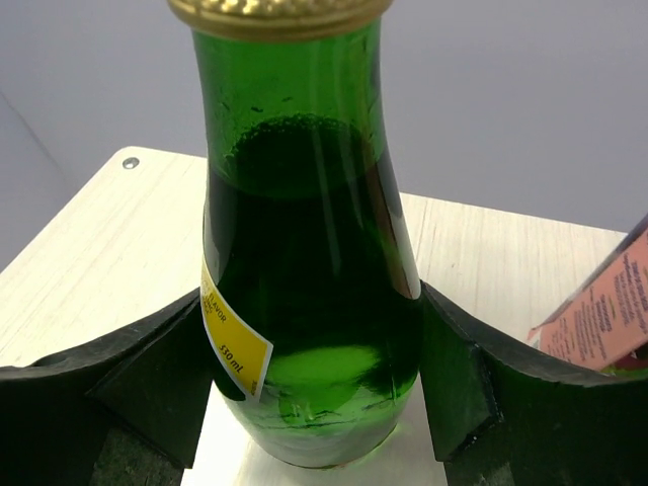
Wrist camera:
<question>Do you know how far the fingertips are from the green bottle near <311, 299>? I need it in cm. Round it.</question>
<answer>6</answer>
